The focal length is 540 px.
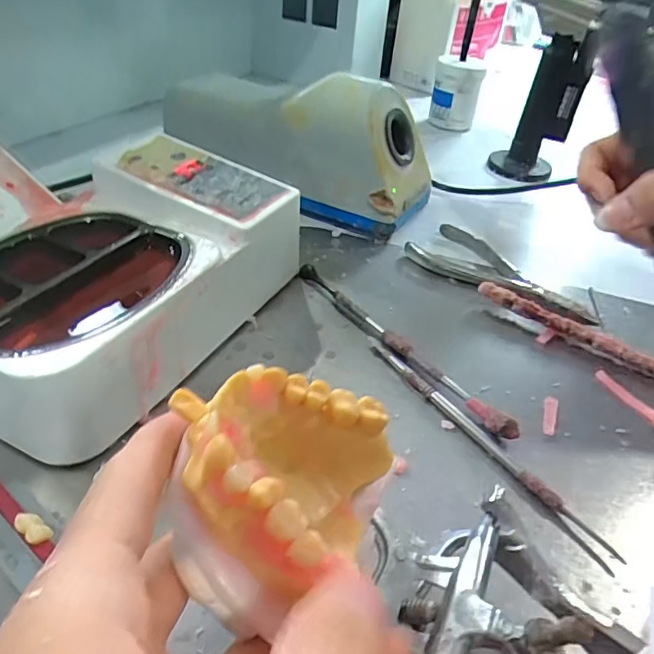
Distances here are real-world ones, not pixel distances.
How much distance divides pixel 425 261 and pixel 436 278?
0.051 feet

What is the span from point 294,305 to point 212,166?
9.7cm

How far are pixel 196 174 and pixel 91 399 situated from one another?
0.490 ft

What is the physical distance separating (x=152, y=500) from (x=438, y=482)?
142 mm

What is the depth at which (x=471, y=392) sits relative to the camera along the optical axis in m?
0.28

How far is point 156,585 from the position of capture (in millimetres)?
136

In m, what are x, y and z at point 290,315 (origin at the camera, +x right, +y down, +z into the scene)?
(-0.022, -0.007, 0.321)

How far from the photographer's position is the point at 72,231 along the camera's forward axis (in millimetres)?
280

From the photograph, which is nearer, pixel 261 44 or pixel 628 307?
pixel 628 307

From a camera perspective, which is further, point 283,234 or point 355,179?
point 355,179

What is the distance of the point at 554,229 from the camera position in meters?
0.49

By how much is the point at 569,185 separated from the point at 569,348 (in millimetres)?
188

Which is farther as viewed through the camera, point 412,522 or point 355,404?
point 412,522

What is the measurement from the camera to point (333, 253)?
0.38 m

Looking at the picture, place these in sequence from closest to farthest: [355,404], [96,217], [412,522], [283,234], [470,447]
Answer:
[355,404] → [412,522] → [470,447] → [96,217] → [283,234]

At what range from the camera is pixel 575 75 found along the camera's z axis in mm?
476

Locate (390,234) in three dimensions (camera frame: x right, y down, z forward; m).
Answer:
(0.046, -0.068, 0.393)

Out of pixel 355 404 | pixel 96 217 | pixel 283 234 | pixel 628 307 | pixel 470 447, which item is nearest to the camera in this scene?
pixel 355 404

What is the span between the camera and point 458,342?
311mm

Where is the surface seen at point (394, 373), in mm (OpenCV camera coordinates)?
(36, 25, 284)

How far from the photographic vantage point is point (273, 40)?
0.73 m

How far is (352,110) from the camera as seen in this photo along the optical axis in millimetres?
373

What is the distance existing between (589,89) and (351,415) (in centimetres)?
43.4
